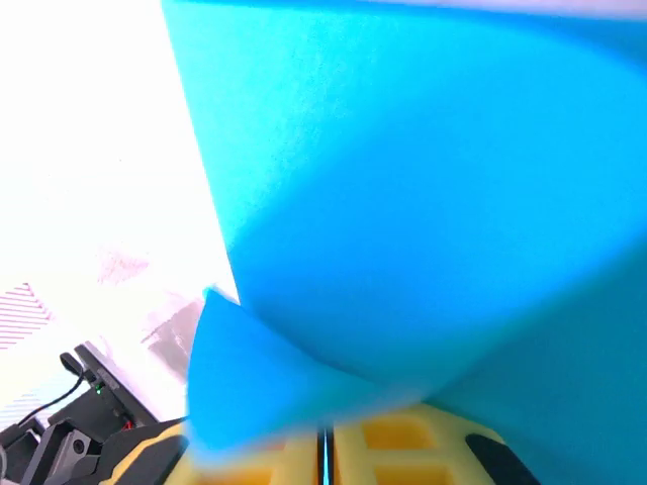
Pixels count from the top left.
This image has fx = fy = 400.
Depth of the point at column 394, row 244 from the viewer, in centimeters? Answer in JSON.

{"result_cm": 6.0}

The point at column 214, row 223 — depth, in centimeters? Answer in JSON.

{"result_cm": 9.8}

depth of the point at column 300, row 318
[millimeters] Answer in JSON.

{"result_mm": 87}

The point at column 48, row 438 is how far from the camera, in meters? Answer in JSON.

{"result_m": 0.159}

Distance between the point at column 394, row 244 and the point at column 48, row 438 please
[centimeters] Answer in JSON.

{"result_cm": 17.5}

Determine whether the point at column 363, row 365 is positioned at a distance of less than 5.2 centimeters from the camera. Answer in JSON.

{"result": false}

